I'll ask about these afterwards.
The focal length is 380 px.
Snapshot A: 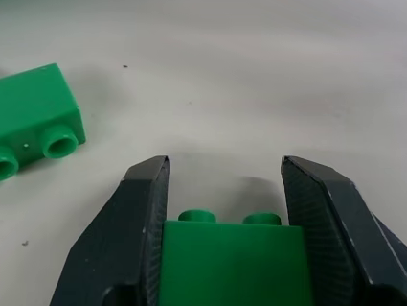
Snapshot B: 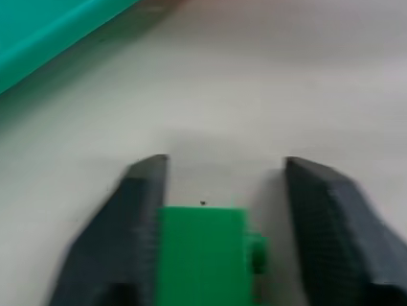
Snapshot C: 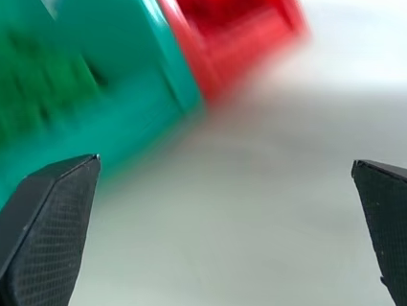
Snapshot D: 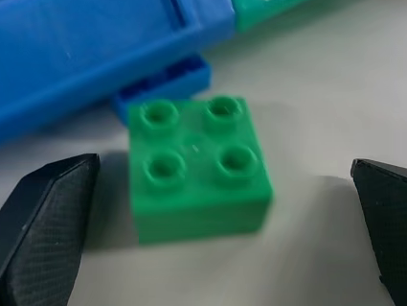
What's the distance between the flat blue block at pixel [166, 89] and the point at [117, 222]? 40 mm
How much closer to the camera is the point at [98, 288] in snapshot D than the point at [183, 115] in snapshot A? 31 mm
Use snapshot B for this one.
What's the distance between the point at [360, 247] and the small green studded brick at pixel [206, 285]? 32 mm
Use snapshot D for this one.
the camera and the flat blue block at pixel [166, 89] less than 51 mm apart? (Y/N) N
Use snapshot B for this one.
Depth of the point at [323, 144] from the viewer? 112 mm
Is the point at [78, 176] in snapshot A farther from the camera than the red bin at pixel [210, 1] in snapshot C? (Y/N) N
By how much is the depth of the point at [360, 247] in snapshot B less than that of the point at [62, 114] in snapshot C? 131 mm
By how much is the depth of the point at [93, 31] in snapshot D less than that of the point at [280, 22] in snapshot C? 178 mm
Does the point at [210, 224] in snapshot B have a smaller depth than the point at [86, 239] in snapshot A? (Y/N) N
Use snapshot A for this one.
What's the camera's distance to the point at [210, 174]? 108 mm
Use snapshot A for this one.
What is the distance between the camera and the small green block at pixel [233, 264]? 80 mm
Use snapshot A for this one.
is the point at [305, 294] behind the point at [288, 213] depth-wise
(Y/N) N
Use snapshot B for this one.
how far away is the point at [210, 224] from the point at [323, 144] 45 mm
